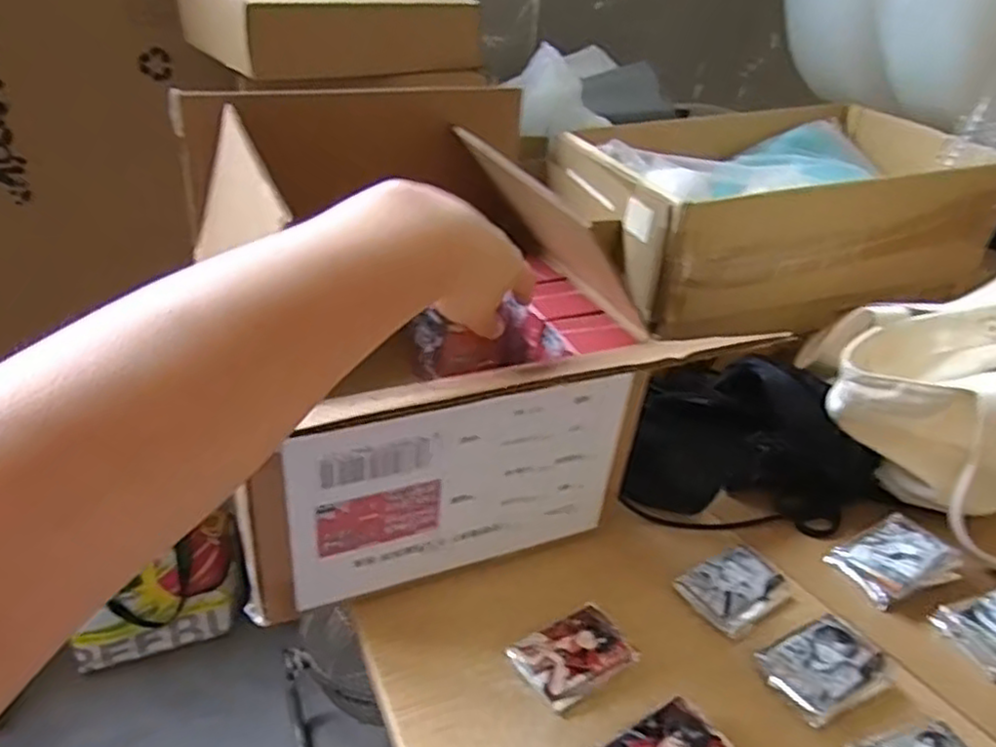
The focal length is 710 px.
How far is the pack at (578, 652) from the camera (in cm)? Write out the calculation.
Edge pixels: (525, 681), (611, 620)
Actual size ≈ 8.4 cm
Apparent size = sqrt((611 - 525)^2 + (681 - 620)^2) = 105 px
Distance from the camera = focal length * actual size / apparent size = 710 * 8.4 / 105 = 56.8 cm
